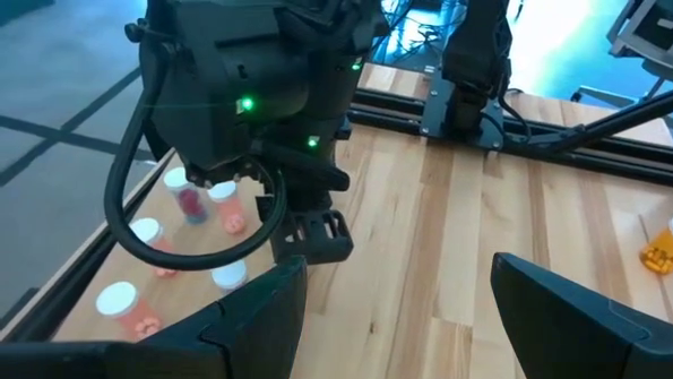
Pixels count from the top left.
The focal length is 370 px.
Facing the camera, which way do I nudge the white cap seen at 117,300 so it gets nearer the pink bottle seen at 232,221, my right or left? Left
If a vertical line is drawn on the image halfway between the pink bottle seen at 232,221 and the white cap seen at 117,300, is the pink bottle seen at 232,221 to its right or left? Right
Compared with the white cap seen at 117,300, does the pink bottle seen at 232,221 have more room between it and the photo's bottom edge? Yes
